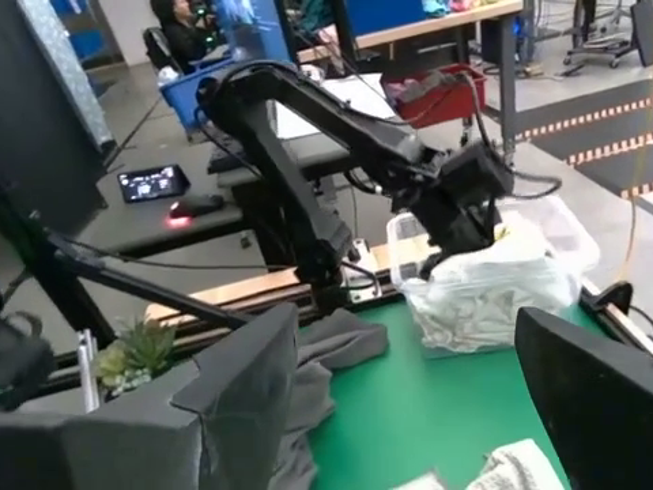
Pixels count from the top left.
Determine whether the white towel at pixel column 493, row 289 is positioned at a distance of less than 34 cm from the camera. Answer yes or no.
no
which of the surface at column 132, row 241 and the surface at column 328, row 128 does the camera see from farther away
the surface at column 132, row 241
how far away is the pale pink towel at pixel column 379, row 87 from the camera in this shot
I don't see a pale pink towel.
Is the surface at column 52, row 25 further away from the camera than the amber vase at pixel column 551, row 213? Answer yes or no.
There isn't an amber vase in this view.
